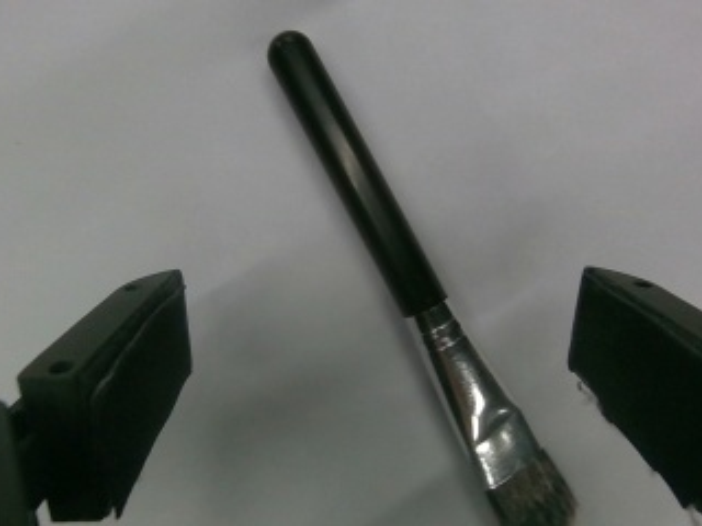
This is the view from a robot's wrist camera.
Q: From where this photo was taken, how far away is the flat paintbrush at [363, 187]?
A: 4.5 inches
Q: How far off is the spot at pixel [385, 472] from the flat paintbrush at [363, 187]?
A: 2.9 inches
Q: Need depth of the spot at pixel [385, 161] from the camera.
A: 4.9 inches
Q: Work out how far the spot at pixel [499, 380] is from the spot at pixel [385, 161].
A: 2.5 inches
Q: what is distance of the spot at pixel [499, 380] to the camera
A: 4.7 inches
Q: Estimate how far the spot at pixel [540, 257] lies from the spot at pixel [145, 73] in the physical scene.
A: 4.5 inches
